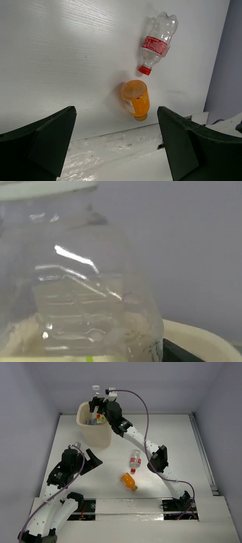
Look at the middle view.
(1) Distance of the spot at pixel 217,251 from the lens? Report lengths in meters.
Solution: 0.397 m
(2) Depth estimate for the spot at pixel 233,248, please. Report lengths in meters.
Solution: 0.385 m
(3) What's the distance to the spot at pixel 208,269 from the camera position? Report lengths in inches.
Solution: 16.6 in
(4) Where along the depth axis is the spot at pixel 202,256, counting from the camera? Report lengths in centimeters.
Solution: 41.1 cm
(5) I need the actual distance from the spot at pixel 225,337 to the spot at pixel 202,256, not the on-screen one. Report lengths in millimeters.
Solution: 163 mm
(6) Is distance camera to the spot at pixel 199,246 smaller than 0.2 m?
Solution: no
